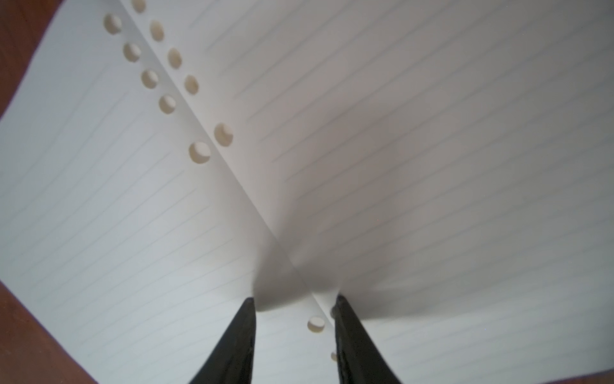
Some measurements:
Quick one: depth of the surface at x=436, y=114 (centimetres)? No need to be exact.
From the viewpoint of this photo, the surface at x=436, y=114 is 7 cm away.
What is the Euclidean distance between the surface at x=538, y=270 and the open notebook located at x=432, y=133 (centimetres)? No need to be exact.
As the crow flies, the surface at x=538, y=270 to the open notebook located at x=432, y=133 is 6 cm.
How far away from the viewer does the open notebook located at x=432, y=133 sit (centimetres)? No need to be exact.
Seen from the camera, the open notebook located at x=432, y=133 lies at a depth of 7 cm.
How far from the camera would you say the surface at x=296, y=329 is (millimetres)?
The surface at x=296, y=329 is at a depth of 103 mm.
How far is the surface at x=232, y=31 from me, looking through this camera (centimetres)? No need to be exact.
The distance from the camera to the surface at x=232, y=31 is 7 cm.
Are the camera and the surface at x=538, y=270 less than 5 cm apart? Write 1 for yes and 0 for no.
0
